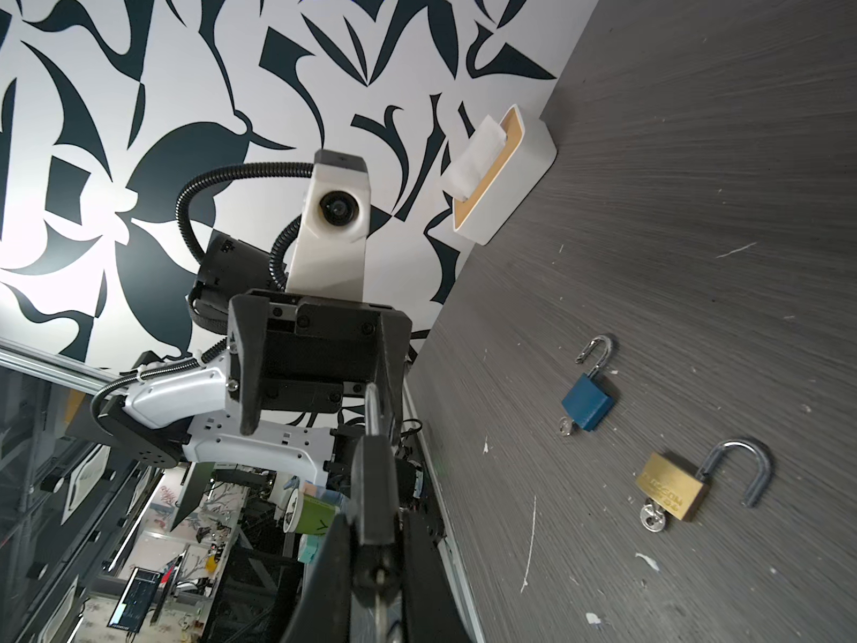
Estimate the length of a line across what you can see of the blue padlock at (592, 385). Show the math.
True size ≈ 8.2 cm
Endpoints: (580, 427), (608, 336)
Size in the image = √((608 − 580)² + (427 − 336)²) = 95 px
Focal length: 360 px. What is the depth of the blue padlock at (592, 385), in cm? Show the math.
Depth = focal length × true size ÷ size in the image = 360 × 8.2 ÷ 95 = 31.1 cm
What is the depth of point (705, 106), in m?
0.325
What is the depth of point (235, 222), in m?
0.687
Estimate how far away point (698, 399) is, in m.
0.249
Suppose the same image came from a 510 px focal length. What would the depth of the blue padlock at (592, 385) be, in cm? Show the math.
Depth = focal length × true size ÷ size in the image = 510 × 8.2 ÷ 95 = 44.0 cm
